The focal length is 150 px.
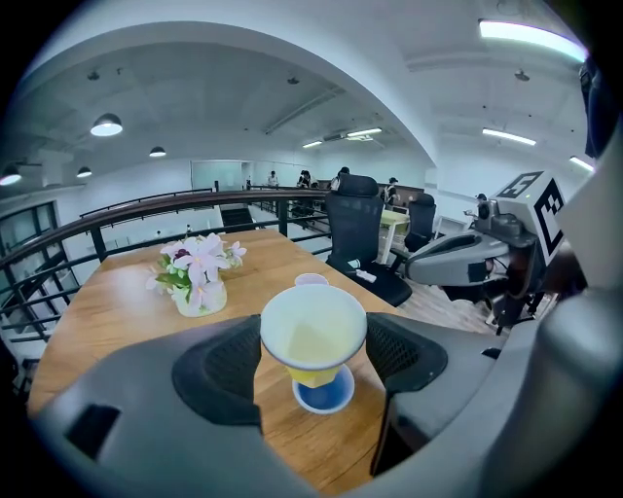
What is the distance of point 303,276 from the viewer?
355mm

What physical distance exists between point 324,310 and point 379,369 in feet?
0.176

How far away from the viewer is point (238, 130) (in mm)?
4331

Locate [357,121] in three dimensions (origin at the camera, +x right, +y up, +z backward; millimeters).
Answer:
(1434, 3949, -3676)

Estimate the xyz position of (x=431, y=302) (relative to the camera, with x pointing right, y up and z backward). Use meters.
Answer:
(1.431, -0.670, -1.409)

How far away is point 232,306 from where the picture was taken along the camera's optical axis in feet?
1.074

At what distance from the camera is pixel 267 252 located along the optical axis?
622mm

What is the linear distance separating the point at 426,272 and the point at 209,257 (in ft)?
1.013

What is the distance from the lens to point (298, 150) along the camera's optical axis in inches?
229.93

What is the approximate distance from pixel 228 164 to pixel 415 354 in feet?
21.239

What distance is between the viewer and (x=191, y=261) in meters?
0.206

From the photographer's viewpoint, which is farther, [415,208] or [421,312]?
[415,208]

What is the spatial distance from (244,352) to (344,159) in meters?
6.618

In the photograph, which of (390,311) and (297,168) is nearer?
(390,311)

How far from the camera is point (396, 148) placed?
154.20 inches

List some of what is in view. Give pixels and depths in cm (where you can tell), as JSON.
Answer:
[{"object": "yellow cup", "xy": [313, 336], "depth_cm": 8.5}, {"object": "blue cup", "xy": [324, 391]}]

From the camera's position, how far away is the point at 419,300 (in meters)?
1.449

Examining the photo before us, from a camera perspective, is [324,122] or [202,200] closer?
[202,200]
